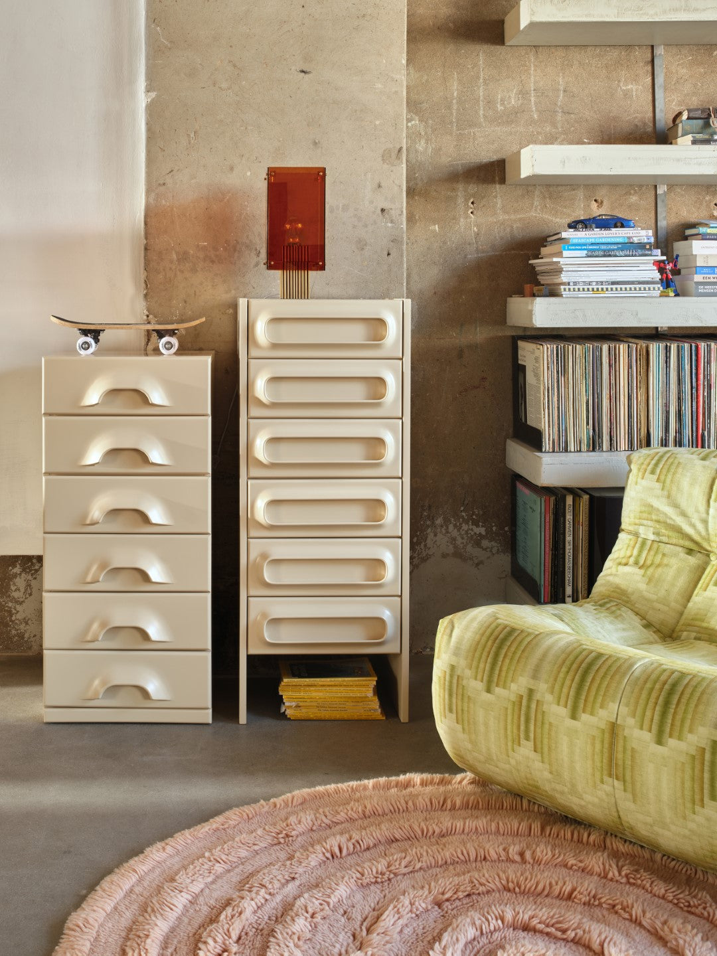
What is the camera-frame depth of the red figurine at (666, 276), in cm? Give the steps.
Opposite edges: (676, 255), (676, 295)
True span parallel to the image plane ≈ 11.8 cm
Apparent span = 295 - 255 = 40 px
Focal length ≈ 960 px
Distance from the camera = focal length · true span / apparent span = 960 · 11.8 / 40 = 283.2 cm
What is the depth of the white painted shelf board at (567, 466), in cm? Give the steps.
Opposite edges: (505, 459), (628, 474)
True span parallel to the image plane ≈ 34.5 cm
Apparent span = √((628 - 505)² + (474 - 459)²) = 124 px
Distance from the camera = focal length · true span / apparent span = 960 · 34.5 / 124 = 267.1 cm
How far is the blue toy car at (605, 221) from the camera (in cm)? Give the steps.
Opposite edges: (567, 223), (634, 223)
True span parallel to the image plane ≈ 19.0 cm
Apparent span = 634 - 567 = 67 px
Distance from the camera = focal length · true span / apparent span = 960 · 19.0 / 67 = 272.2 cm
